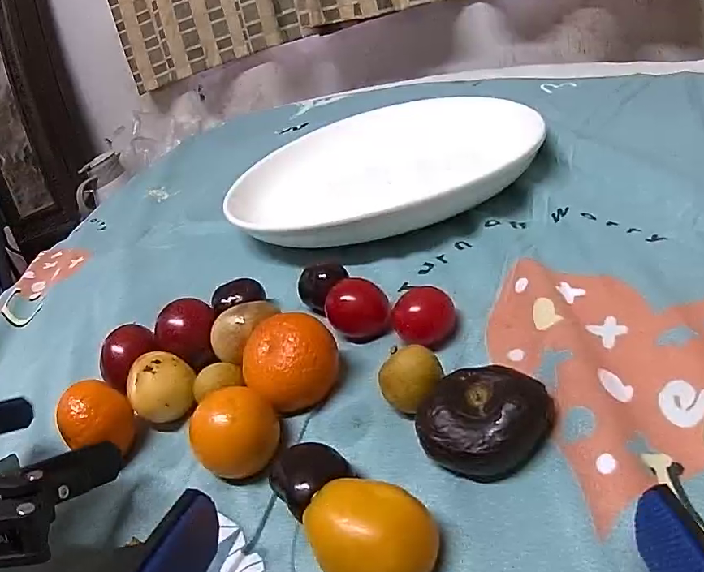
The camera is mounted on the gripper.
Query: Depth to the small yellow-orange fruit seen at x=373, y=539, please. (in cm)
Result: 12.7 centimetres
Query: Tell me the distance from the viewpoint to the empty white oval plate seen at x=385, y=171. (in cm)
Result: 41.8 centimetres
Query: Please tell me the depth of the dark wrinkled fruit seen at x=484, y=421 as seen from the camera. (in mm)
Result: 159 millimetres
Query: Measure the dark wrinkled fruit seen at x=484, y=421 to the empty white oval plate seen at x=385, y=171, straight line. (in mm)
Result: 296 millimetres
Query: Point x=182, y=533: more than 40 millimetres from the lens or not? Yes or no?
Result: yes
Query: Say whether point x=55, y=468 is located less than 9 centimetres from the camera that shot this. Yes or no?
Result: no
